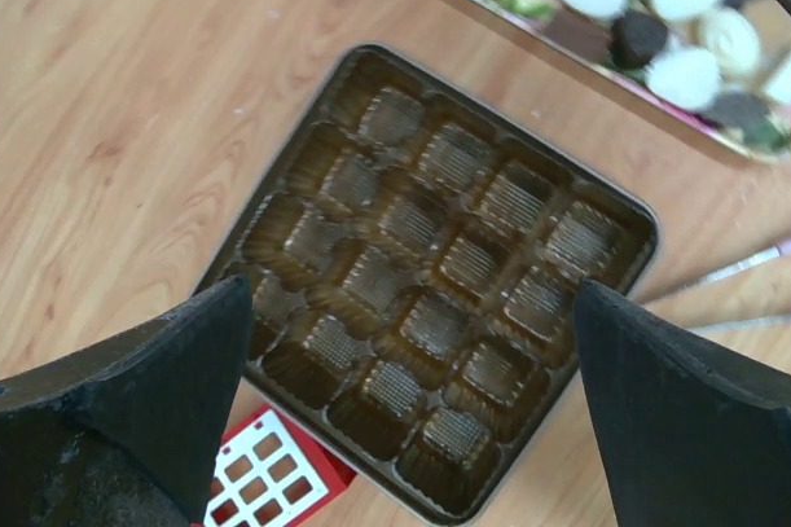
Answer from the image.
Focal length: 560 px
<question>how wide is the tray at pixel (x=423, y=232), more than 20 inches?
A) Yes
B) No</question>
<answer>B</answer>
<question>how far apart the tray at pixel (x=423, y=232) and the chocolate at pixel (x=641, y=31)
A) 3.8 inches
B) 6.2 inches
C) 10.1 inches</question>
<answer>B</answer>
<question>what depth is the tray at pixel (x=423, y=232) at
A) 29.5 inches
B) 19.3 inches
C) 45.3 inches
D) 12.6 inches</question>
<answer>D</answer>
